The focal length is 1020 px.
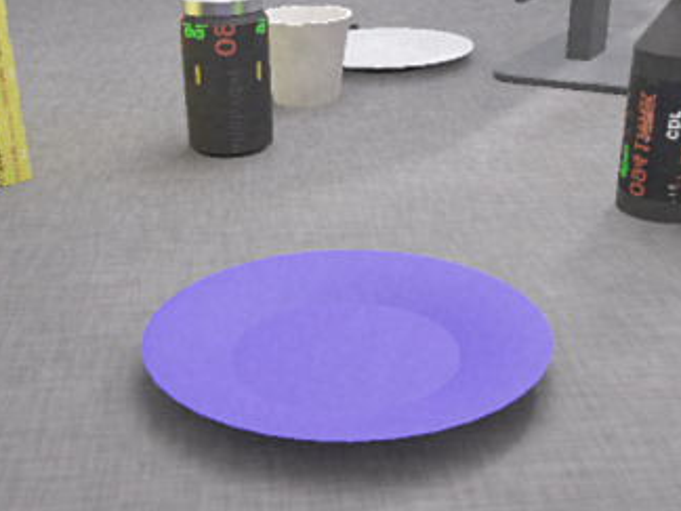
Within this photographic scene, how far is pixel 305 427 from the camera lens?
1.461 ft

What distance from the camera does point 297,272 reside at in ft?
1.977

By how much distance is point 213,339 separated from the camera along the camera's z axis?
21.15 inches

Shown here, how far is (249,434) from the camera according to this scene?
467mm

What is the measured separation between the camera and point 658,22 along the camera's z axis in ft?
2.216

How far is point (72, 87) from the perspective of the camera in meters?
1.088

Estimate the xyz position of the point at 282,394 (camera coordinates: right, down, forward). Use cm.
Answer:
(-2.8, 6.7, 49.3)

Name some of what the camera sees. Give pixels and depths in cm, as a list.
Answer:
- cup (307,53): 96.3 cm

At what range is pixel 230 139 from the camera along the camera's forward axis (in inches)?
32.99

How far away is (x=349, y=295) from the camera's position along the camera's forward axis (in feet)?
1.934
